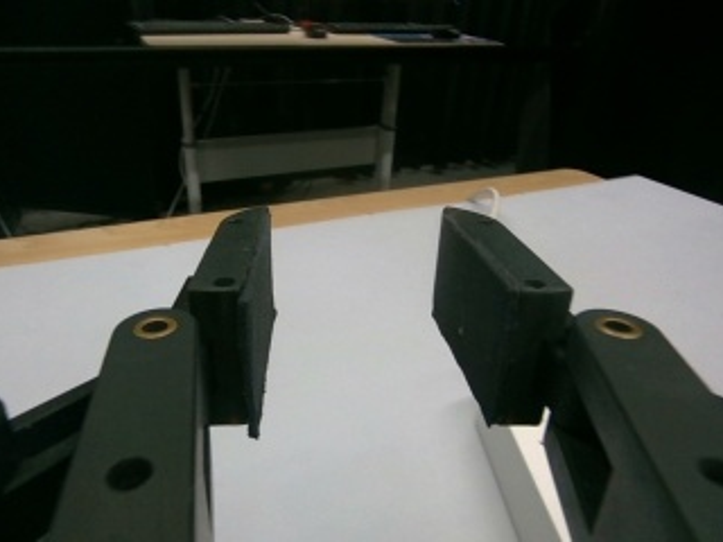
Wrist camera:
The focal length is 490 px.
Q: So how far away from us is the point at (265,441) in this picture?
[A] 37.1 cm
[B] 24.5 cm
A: B
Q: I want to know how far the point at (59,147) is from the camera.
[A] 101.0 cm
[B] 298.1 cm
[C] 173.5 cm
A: C
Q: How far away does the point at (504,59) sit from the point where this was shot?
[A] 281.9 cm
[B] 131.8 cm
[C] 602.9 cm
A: B
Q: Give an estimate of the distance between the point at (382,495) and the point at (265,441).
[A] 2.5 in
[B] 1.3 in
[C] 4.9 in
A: A
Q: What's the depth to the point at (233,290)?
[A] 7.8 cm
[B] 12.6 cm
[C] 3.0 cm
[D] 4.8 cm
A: A
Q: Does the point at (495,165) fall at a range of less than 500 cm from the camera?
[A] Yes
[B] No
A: A
